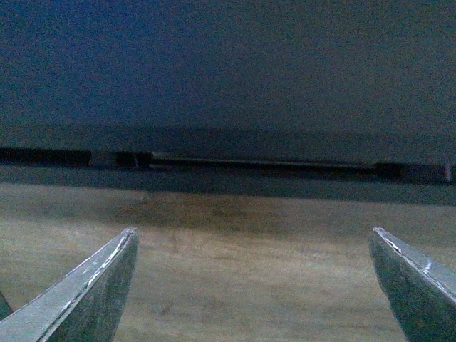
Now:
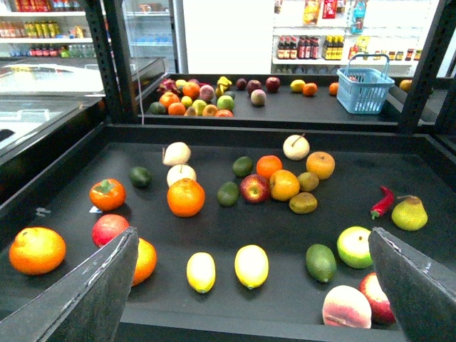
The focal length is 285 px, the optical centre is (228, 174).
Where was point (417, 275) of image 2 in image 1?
on the gripper
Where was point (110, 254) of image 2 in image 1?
on the gripper
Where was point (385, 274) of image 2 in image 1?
on the gripper
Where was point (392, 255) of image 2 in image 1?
on the gripper
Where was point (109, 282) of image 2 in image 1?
on the gripper
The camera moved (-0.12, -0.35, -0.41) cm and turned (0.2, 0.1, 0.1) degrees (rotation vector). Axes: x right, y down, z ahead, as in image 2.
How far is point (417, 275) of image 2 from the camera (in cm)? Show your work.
Match in image 1: it moves with the camera, so can't triangulate
Depth by eye ≈ 7.8 cm
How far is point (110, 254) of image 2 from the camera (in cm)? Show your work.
Match in image 1: it moves with the camera, so can't triangulate
Depth by eye ≈ 8.2 cm
